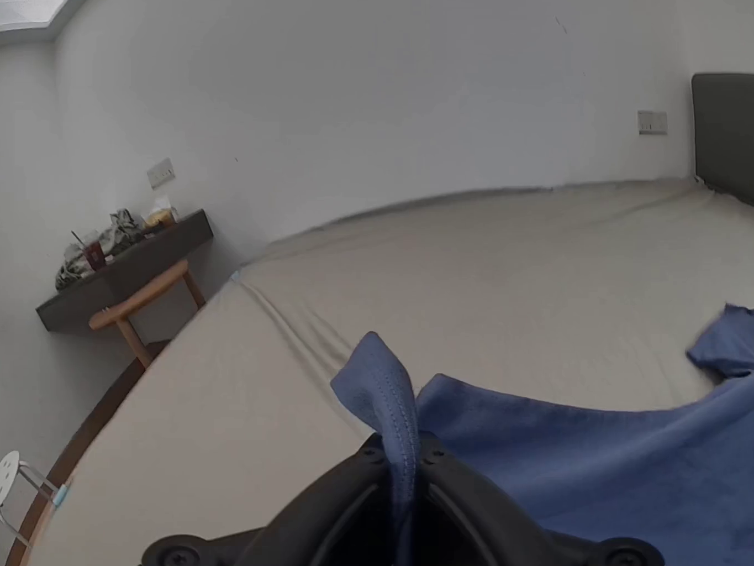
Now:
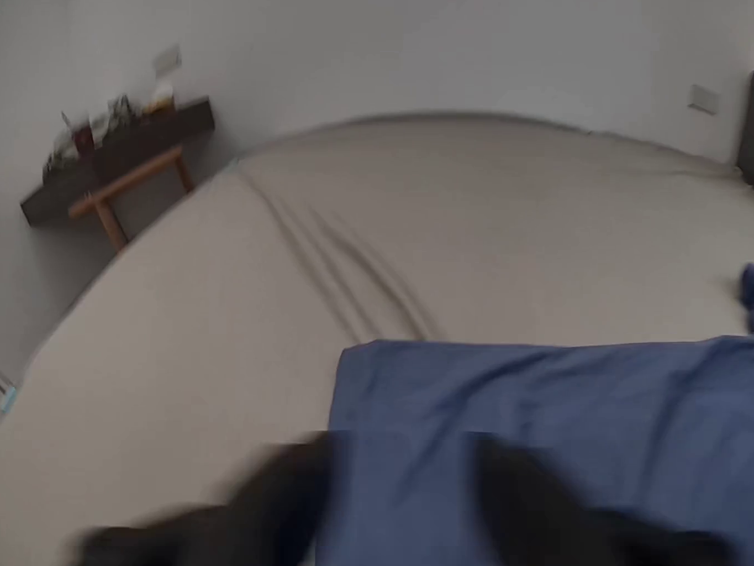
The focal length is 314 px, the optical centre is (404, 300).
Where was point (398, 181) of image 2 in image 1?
[380, 285]
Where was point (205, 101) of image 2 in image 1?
[201, 214]
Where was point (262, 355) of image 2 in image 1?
[289, 449]
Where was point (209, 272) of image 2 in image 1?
[234, 384]
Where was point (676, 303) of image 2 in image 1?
[623, 350]
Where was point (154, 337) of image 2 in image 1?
[198, 441]
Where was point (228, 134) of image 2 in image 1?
[226, 244]
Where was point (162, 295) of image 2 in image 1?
[197, 405]
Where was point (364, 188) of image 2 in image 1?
[352, 295]
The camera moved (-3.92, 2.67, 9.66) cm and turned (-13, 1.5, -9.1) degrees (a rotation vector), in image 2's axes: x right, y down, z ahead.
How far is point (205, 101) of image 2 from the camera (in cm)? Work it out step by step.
In image 1: (201, 214)
Lens distortion: too large to triangulate
Depth ≈ 94.6 cm
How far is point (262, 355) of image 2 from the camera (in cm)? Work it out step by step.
In image 1: (289, 449)
Lens distortion: too large to triangulate
Depth ≈ 27.2 cm
